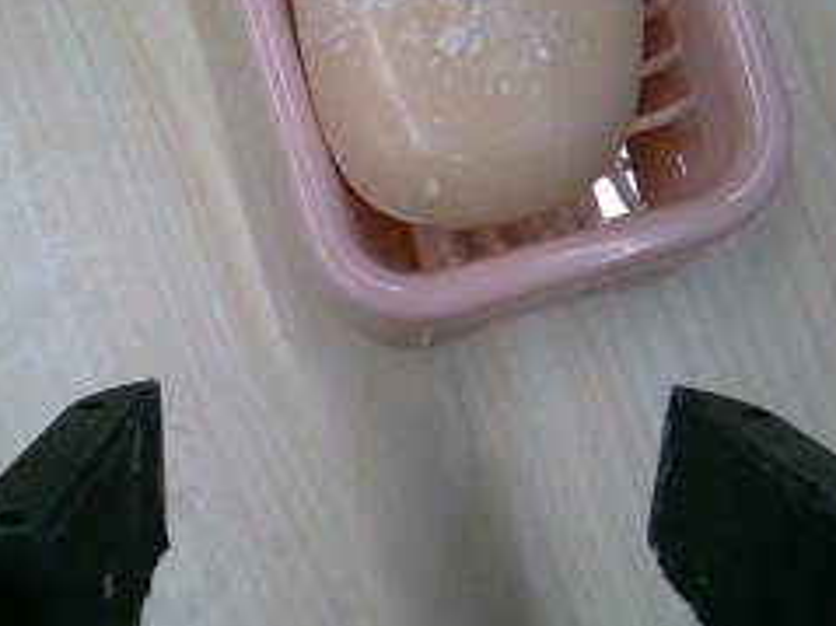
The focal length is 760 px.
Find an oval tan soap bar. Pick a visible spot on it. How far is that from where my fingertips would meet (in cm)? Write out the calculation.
Where the fingertips would meet: pixel (394, 418), depth: about 11.2 cm
Oval tan soap bar: pixel (473, 50), depth: about 11.8 cm
Forward = object depth - fingertip depth = 11.8 - 11.2 = 0.6 cm
Right of the fingertips: about 1.3 cm
Down from the fingertips: about -5.7 cm
Straight-line distance = sqrt(forward^2 + right^2 + down^2) = sqrt(0.6^2 + 1.3^2 + (-5.7)^2) = 5.9 cm
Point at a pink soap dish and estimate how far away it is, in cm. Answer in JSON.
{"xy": [424, 281], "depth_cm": 12.8}
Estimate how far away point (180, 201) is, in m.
0.165
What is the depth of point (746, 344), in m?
0.156
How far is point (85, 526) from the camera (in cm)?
7.4
